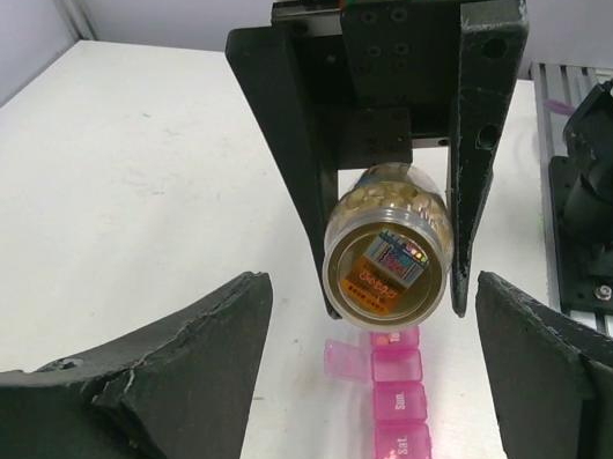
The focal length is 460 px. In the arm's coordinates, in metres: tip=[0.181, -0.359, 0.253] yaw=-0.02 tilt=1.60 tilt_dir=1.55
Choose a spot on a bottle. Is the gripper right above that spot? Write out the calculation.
Bottle: pixel (389, 230)
Going straight down, the gripper lands at: (370, 283)
Offset right in the image ≈ 0.006 m
Offset up in the image ≈ 0.007 m
Image right, in the arm's axes = (cos(yaw), sin(yaw)) = (cos(-0.02), sin(-0.02)) = (1.000, -0.020)
Image up, in the arm's axes = (-sin(yaw), cos(yaw)) = (0.020, 1.000)
Move = offset right × image right + offset up × image up = 0.006 × (1.000, -0.020) + 0.007 × (0.020, 1.000) = (0.006, 0.007) m
Goal = tip + move = (0.181, -0.359) + (0.006, 0.007) = (0.187, -0.352) m
Distance to move = √(0.006² + 0.007²) = 0.009 m
Lined up (within 0.02 m)? 0.009 < 0.02, so yes
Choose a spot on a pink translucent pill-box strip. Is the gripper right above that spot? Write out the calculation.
Pink translucent pill-box strip: pixel (389, 365)
Going straight down, the gripper lands at: (370, 283)
Offset right in the image ≈ 0.009 m
Offset up in the image ≈ 0.066 m (measured parallel to the ground, though from here the point appears below the landing spot)
Image right, in the arm's axes = (cos(yaw), sin(yaw)) = (cos(-0.02), sin(-0.02)) = (1.000, -0.020)
Image up, in the arm's axes = (-sin(yaw), cos(yaw)) = (0.020, 1.000)
Move = offset right × image right + offset up × image up = 0.009 × (1.000, -0.020) + 0.066 × (0.020, 1.000) = (0.010, 0.066) m
Goal = tip + move = (0.181, -0.359) + (0.010, 0.066) = (0.191, -0.293) m
Distance to move = √(0.010² + 0.066²) = 0.067 m
Lined up (within 0.02 m)? 0.067 ≥ 0.02, so no
